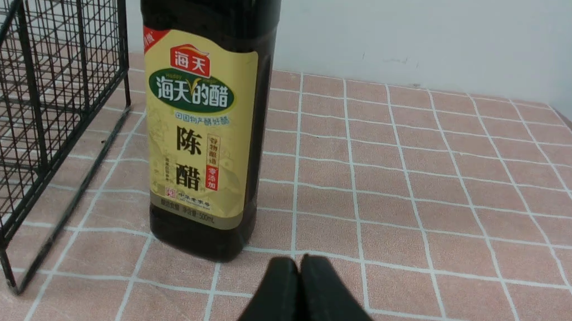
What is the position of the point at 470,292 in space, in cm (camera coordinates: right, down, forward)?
(12.6, 9.0, 34.8)

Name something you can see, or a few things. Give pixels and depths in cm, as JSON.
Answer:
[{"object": "dark bottle", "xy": [205, 121], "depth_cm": 26.6}]

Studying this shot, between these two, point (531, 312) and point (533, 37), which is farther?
point (533, 37)

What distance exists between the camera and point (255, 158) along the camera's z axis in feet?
0.97

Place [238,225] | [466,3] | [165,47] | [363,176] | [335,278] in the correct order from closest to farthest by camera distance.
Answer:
1. [335,278]
2. [165,47]
3. [238,225]
4. [363,176]
5. [466,3]

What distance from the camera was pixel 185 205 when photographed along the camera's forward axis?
31.1cm

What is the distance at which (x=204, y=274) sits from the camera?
13.10 inches

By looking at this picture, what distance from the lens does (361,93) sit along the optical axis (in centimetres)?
58.0

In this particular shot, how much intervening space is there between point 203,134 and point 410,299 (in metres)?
0.18

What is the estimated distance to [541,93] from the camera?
1.988 feet

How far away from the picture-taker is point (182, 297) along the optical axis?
0.32m

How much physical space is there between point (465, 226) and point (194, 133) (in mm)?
244

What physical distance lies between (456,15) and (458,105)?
0.10m

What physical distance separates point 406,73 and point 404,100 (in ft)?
0.14

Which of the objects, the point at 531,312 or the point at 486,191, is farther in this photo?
the point at 486,191

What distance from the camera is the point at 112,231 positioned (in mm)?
355

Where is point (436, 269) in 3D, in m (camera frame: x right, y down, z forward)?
(0.107, 0.078, 0.362)

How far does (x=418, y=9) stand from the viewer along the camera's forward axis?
0.55 meters
